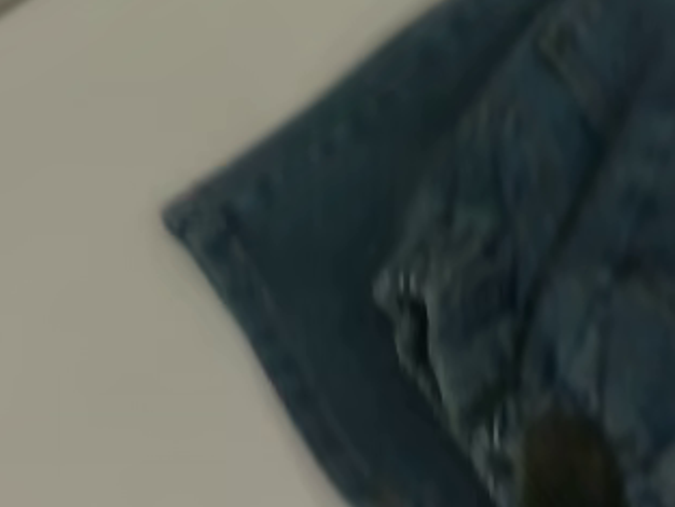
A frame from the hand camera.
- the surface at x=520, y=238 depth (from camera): 54.8 cm
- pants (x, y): x=600, y=242
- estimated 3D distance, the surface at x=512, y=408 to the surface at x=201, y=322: 16.6 cm
